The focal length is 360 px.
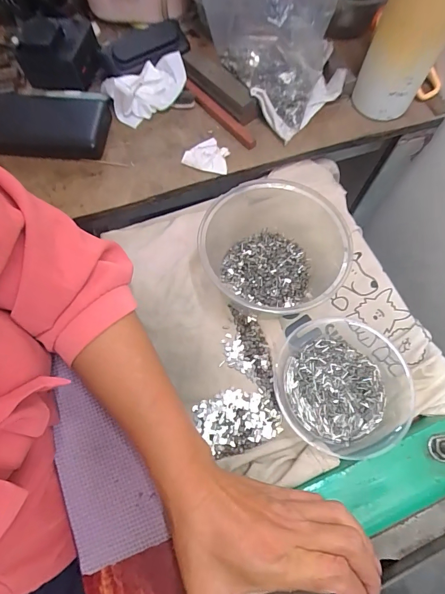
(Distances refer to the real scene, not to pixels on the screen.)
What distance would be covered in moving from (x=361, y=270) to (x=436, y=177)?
198 millimetres

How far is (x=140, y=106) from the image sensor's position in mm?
437

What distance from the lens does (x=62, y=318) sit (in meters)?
0.277

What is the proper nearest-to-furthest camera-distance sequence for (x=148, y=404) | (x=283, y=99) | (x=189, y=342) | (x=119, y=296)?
(x=148, y=404) → (x=119, y=296) → (x=189, y=342) → (x=283, y=99)

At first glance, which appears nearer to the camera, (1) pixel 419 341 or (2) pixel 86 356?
(2) pixel 86 356

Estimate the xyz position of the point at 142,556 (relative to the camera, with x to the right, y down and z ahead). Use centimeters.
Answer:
(-7.1, 23.1, 32.3)

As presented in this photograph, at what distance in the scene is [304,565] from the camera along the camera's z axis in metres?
0.219

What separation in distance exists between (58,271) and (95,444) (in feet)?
0.595

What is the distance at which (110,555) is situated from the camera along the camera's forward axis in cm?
31.8

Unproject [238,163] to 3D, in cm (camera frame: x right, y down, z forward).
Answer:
(1.9, -15.3, 41.7)

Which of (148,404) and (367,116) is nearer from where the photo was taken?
(148,404)

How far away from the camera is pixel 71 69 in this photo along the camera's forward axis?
0.440 metres

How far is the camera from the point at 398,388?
354mm

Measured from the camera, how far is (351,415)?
336 millimetres

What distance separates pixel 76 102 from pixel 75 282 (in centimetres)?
27.7

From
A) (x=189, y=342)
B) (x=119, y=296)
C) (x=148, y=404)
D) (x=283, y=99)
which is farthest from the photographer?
(x=283, y=99)

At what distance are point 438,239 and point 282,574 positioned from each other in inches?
18.86

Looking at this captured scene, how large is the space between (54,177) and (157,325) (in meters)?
0.213

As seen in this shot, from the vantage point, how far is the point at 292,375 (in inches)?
13.75

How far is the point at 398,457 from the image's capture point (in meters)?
0.301

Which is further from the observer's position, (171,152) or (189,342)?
(171,152)

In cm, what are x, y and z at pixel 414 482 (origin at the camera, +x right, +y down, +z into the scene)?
(15.5, 15.0, 29.4)

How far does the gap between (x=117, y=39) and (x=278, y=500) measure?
0.580 m
